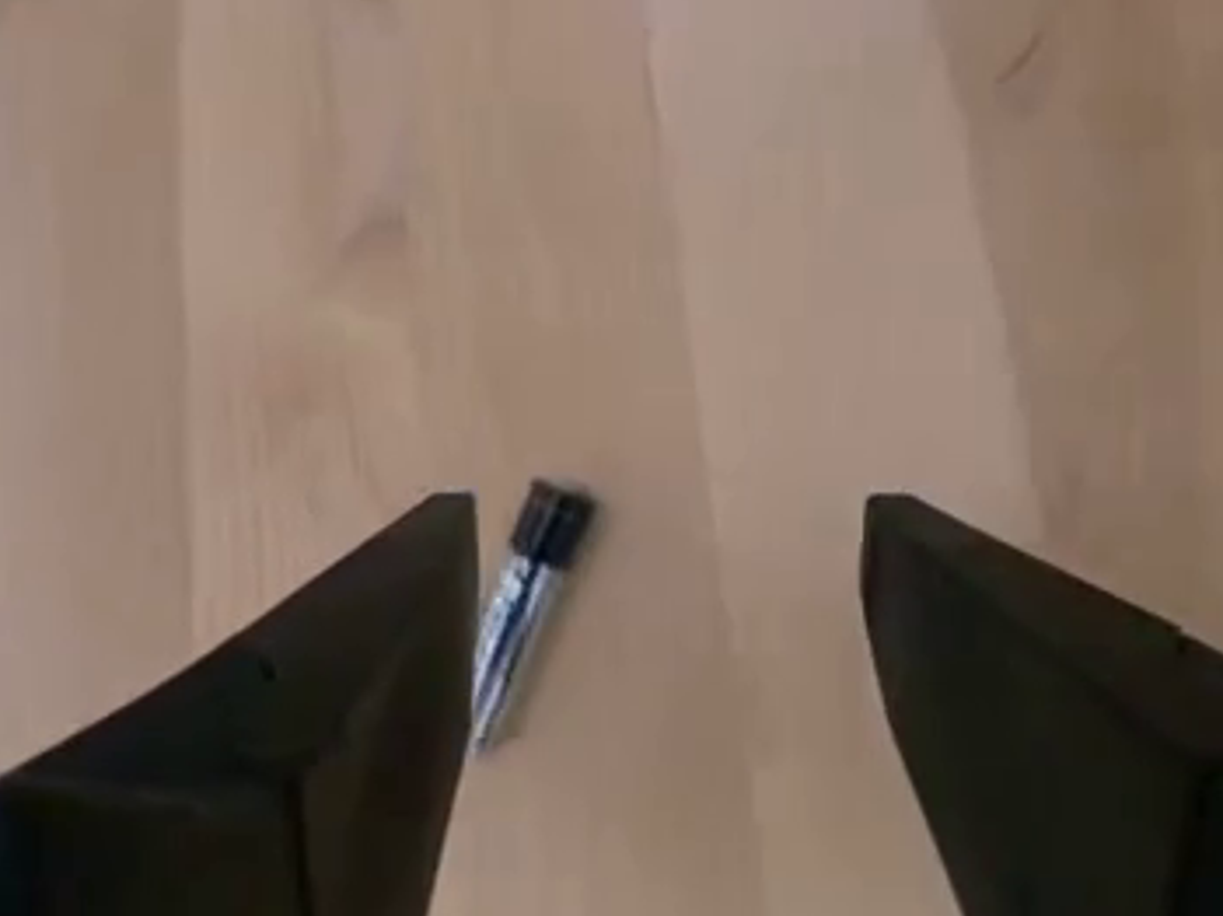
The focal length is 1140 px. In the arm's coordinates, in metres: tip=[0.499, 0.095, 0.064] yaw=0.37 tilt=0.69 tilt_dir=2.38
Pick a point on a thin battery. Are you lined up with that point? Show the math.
Thin battery: pixel (557, 508)
Going straight down, the gripper lands at: (803, 578)
Gap right in the image ≈ -0.036 m
Gap up in the image ≈ 0.012 m
Image right, in the arm's axes = (cos(yaw), sin(yaw)) = (cos(0.37), sin(0.37)) = (0.932, 0.362)
Image up, in the arm's axes = (-sin(yaw), cos(yaw)) = (-0.362, 0.932)
Move = gap right × image right + gap up × image up = -0.036 × (0.932, 0.362) + 0.012 × (-0.362, 0.932) = (-0.038, -0.002) m
New position = tip + move = (0.499, 0.095) + (-0.038, -0.002) = (0.461, 0.093) m
Distance to move = √((-0.038)² + (-0.002)²) = 0.038 m
Lined up (within 0.02 m)? 0.038 ≥ 0.02, so no
